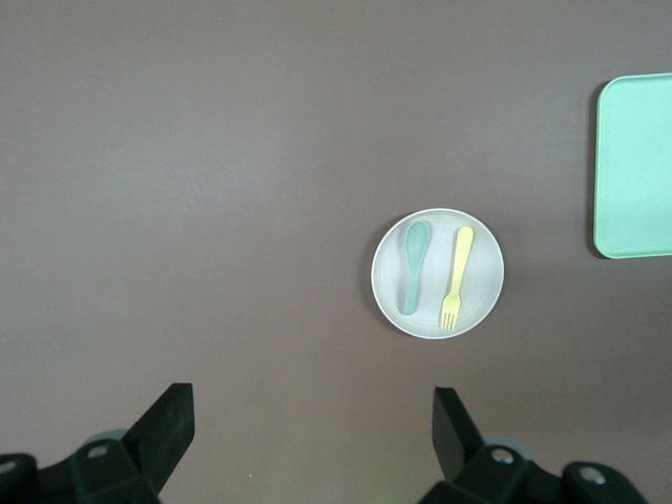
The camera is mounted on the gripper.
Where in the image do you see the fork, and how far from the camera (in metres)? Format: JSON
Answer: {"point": [457, 274], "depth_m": 0.623}
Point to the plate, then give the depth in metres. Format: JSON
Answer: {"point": [436, 274], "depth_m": 0.630}
